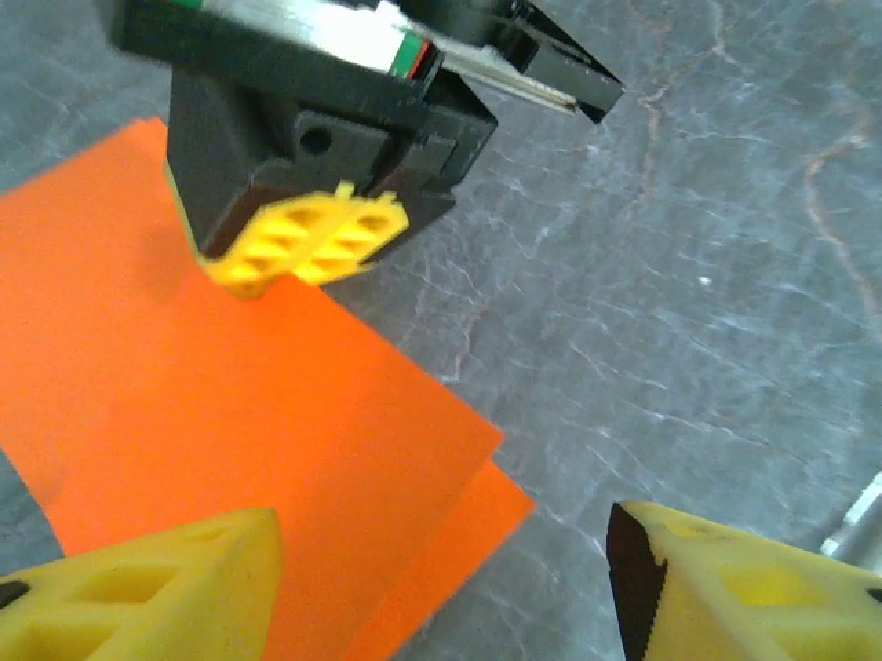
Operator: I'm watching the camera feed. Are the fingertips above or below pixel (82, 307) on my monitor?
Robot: below
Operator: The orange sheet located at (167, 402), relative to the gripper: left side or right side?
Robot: left
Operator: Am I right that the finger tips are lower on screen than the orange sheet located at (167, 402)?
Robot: yes
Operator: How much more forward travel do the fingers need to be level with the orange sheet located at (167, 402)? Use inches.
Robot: 2.4
